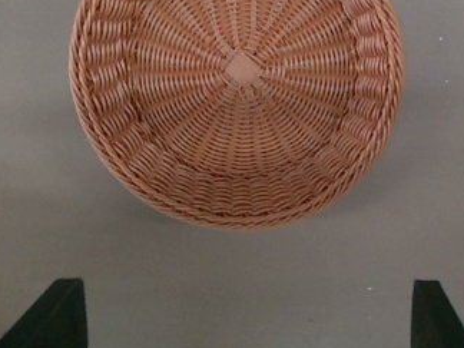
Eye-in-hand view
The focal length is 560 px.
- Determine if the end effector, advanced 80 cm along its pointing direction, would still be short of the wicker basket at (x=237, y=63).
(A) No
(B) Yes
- (A) No
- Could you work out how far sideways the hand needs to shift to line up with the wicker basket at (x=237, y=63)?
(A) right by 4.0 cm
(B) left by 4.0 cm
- (B) left by 4.0 cm
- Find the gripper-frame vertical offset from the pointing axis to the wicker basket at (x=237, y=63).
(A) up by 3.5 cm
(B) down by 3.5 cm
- (A) up by 3.5 cm
